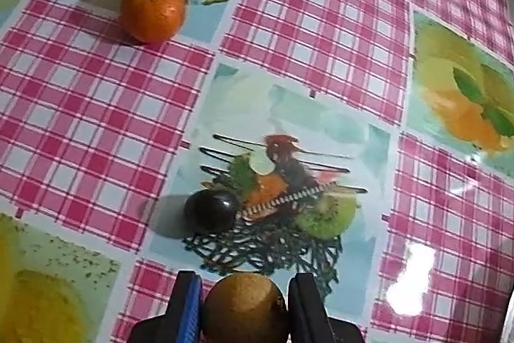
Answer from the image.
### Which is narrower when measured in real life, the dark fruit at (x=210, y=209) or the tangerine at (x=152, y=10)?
The dark fruit.

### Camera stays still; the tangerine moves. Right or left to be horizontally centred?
Right.

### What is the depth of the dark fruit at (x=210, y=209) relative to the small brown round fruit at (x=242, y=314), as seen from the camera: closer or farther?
Farther.

